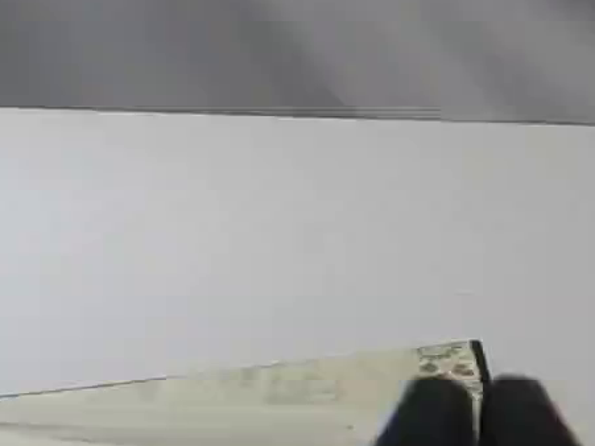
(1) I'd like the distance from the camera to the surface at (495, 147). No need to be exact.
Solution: 65 cm
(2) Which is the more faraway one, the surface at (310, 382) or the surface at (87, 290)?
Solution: the surface at (87, 290)
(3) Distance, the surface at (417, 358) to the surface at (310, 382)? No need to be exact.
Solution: 4 cm
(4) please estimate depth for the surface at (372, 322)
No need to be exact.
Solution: 50 cm
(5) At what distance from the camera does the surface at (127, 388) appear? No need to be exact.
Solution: 47 cm
